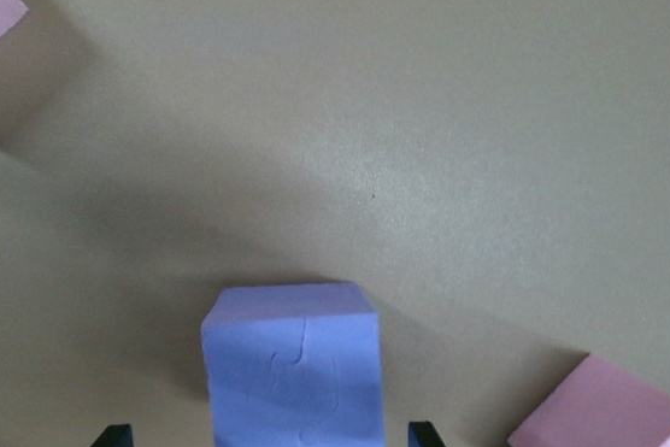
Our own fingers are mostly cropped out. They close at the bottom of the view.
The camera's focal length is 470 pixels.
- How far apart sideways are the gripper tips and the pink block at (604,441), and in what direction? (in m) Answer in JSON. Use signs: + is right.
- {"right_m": 0.129}
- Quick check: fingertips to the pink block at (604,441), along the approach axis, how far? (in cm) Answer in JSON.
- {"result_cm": 1.5}
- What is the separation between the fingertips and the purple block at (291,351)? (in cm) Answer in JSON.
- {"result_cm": 3.1}
